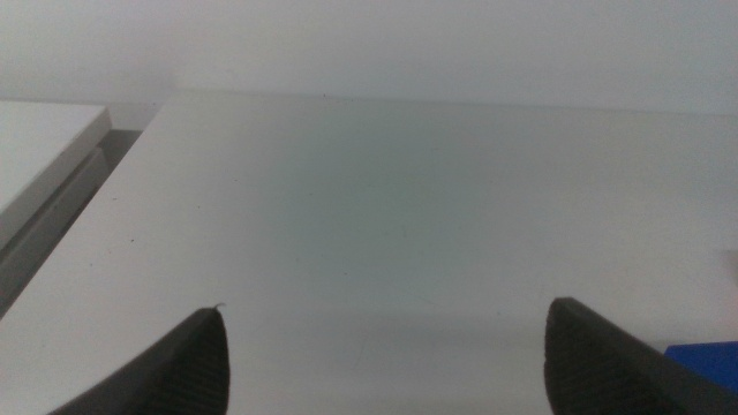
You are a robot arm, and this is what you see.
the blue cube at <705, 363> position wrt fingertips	right: 162 mm / down: 97 mm / forward: 110 mm
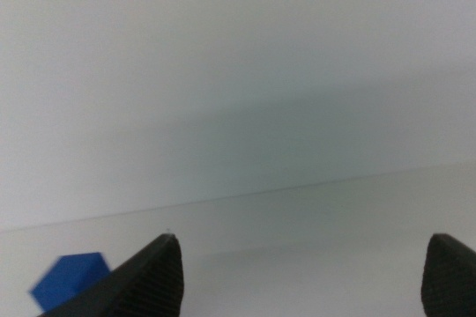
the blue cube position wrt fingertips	left: 203 mm / down: 165 mm / forward: 210 mm
